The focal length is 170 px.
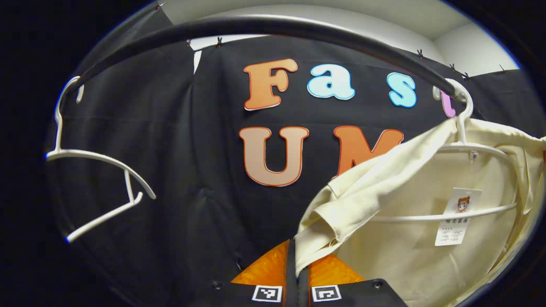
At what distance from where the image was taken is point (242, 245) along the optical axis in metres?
0.885

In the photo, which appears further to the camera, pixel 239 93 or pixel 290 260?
pixel 239 93

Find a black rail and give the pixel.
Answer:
(276,28)

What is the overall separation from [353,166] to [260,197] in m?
0.486

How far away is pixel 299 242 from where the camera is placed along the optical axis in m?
0.111

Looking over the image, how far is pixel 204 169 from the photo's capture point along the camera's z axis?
33.22 inches

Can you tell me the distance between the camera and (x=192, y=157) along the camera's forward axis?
81.2 cm

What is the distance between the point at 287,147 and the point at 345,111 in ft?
1.121

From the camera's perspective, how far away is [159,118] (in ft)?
2.044

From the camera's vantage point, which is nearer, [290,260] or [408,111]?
[290,260]

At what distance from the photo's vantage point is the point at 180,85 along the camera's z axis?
769 mm

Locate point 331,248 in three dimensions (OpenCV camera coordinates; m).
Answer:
(0.040, 0.077, 0.097)

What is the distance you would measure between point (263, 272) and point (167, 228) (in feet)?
2.434

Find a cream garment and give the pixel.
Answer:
(423, 219)

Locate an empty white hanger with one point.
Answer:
[93, 182]

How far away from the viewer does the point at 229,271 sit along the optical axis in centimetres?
77.0

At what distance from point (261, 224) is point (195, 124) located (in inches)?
27.92

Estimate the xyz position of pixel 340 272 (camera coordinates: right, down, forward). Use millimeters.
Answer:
(39, 83, 72)

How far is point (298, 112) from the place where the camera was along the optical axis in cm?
76.9

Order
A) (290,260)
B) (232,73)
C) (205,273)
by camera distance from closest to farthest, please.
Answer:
(290,260) → (205,273) → (232,73)

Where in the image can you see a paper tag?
(450, 234)
